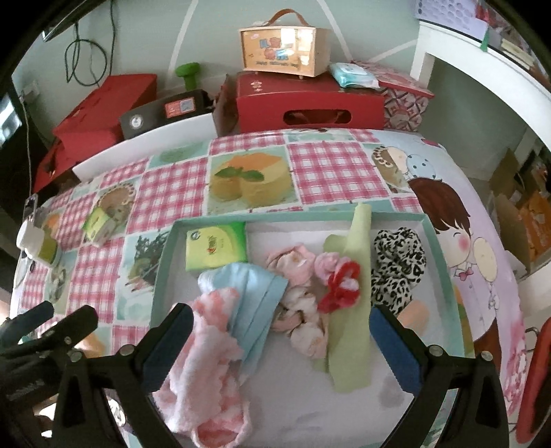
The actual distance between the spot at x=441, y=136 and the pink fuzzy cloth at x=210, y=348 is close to 1108 mm.
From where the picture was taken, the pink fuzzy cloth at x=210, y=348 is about 119 mm away.
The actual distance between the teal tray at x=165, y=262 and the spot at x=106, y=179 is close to 287 mm.
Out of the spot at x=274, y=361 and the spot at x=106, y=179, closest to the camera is the spot at x=274, y=361.
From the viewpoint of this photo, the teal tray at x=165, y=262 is 191 mm away.
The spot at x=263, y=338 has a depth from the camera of 154 mm.
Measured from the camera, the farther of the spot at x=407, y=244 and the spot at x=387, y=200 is the spot at x=387, y=200.
